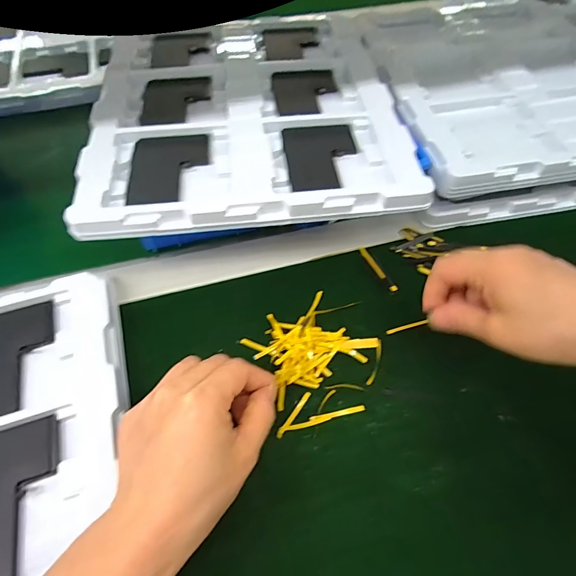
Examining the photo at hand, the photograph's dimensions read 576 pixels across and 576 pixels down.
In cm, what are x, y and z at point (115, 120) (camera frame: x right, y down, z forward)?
(-15.6, -15.2, 34.3)

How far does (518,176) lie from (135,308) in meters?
0.362

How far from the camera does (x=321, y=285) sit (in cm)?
33.8

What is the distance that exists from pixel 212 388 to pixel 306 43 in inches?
16.29

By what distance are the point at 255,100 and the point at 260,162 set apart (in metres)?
0.089

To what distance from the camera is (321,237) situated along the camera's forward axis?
14.69 inches

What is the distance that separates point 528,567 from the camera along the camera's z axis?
23.0cm

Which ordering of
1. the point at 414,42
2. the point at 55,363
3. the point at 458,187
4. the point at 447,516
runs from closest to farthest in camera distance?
1. the point at 447,516
2. the point at 55,363
3. the point at 458,187
4. the point at 414,42

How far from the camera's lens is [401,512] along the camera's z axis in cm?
24.3

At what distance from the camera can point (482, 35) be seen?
48.0 cm

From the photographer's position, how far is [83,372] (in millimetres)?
279

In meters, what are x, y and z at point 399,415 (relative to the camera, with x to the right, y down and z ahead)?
(0.081, 0.093, 0.276)

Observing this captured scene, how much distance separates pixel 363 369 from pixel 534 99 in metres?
0.343

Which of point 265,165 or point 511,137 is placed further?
point 511,137

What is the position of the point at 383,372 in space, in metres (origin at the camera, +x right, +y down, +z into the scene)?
(0.074, 0.065, 0.295)

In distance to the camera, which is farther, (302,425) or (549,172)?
(549,172)

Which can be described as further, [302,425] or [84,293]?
[84,293]

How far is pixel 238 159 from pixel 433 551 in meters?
0.312

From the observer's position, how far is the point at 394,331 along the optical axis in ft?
1.023

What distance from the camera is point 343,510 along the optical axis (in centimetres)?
24.4

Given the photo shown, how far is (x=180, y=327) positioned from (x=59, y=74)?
42.5cm

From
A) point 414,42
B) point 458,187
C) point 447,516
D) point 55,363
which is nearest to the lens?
point 447,516

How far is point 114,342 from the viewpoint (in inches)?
11.70
